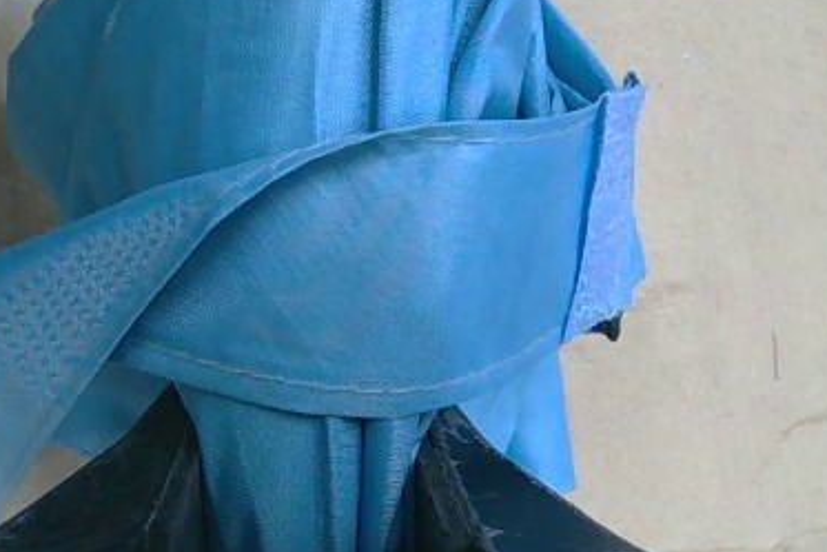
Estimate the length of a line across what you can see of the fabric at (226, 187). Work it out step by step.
True span ≈ 7.8 cm
Opposite edges: (9, 90), (565, 339)
Apparent span = √((565 - 9)² + (339 - 90)²) = 609 px
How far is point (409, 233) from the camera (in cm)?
9.5
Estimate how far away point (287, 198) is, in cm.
9.4
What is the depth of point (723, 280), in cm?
31.1
